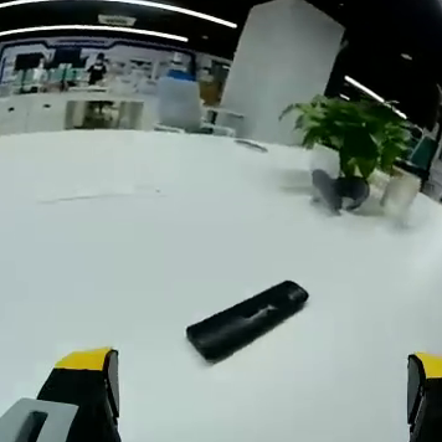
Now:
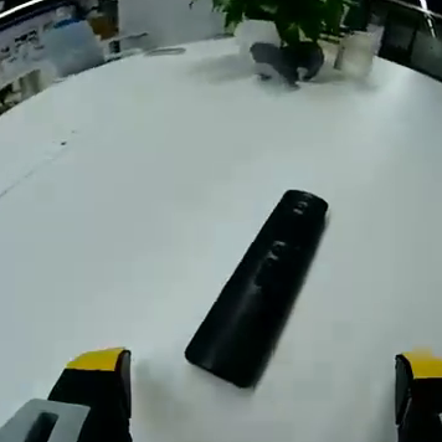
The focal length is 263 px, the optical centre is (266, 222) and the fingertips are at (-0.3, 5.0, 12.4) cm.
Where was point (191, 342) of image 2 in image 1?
[194, 324]
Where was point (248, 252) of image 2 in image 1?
[245, 302]
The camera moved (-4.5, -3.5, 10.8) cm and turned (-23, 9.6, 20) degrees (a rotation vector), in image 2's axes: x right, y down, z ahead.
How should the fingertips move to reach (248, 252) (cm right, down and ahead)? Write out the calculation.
In image 1: (245, 302)
Lens distortion: too large to triangulate
Estimated depth ≈ 18.0 cm
Right of the camera = (x - centre x) × depth / focal length = (248 - 266) × 18.0 / 263 = -1.2 cm
Down from the camera = (y - centre y) × depth / focal length = (252 - 222) × 18.0 / 263 = 2.1 cm
Offset = (right, down, depth) - fingertips = (-1.2, 2.1, 18.0) - (-0.3, 5.0, 12.4) = (-0.9, -2.9, 5.6) cm
If I closed now, would that point be between the fingertips? no
